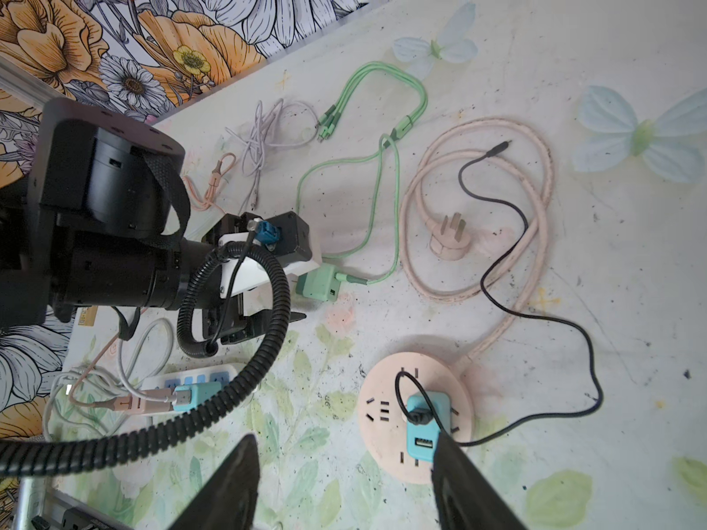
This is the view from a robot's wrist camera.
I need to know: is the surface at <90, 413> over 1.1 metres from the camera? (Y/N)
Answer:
N
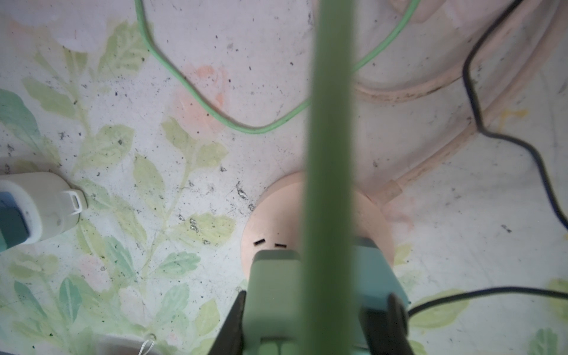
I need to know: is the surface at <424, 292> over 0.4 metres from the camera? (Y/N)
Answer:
N
